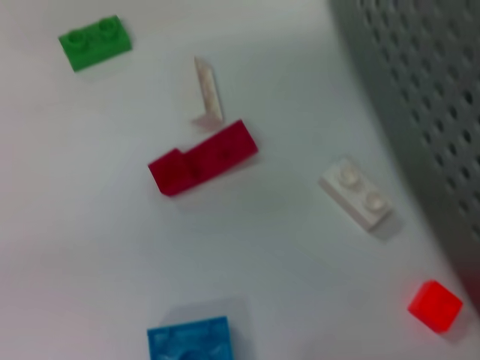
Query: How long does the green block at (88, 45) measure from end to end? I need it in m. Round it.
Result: 0.03 meters
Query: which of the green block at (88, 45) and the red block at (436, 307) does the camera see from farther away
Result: the green block
